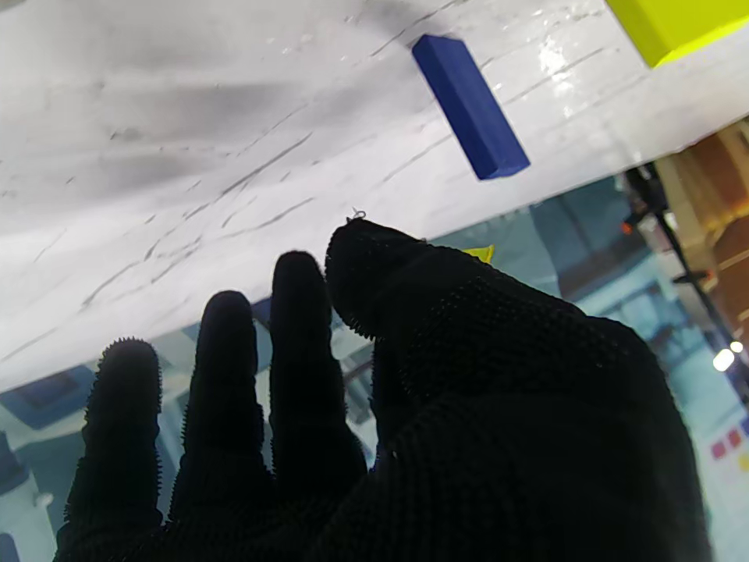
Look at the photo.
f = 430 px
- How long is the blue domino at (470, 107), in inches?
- 1.7 in
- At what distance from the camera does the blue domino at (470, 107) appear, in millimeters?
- 112 mm
